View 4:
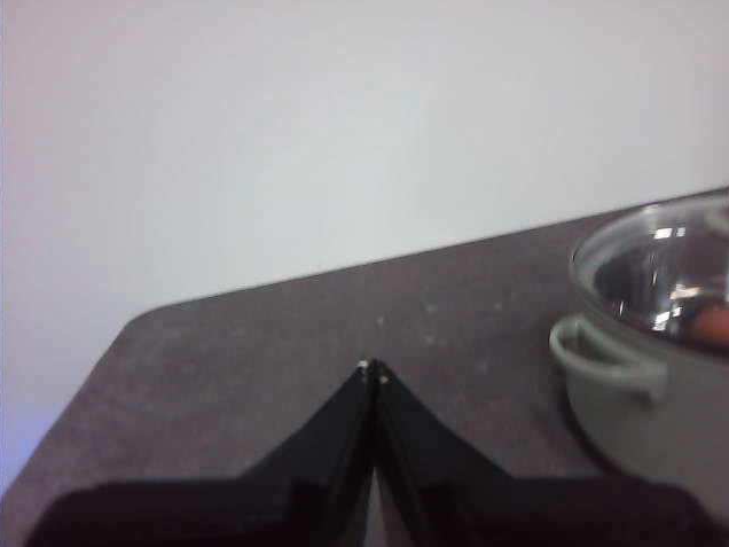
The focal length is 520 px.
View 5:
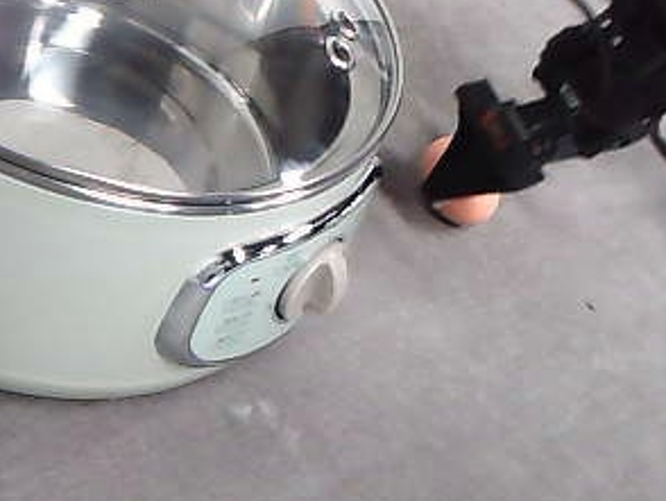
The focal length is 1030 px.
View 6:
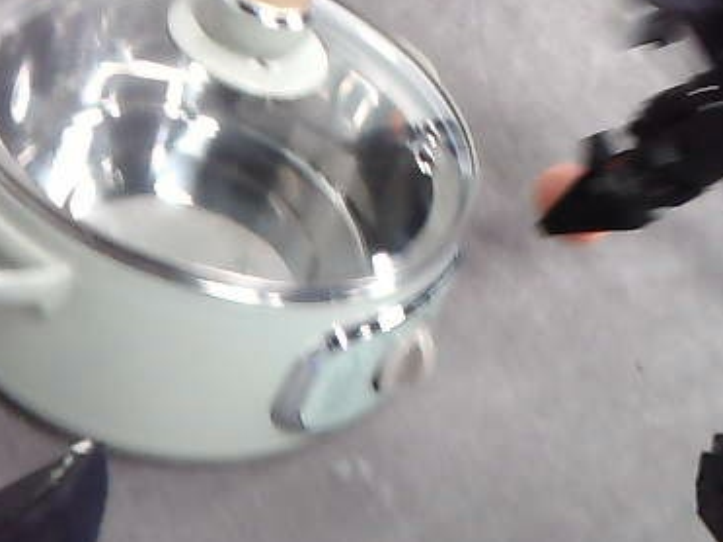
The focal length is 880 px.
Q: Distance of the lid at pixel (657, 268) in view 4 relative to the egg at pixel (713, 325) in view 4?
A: 0.058 metres
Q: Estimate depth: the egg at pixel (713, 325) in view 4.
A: 0.401 metres
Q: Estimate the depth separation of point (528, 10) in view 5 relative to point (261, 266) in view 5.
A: 0.435 metres
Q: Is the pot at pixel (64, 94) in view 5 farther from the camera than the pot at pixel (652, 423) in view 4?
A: yes
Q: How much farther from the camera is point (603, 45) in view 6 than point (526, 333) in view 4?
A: 0.349 metres
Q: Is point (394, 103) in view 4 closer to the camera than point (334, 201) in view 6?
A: no
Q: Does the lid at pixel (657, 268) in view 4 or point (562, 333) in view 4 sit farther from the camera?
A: the lid at pixel (657, 268) in view 4
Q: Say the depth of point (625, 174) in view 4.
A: 0.844 metres
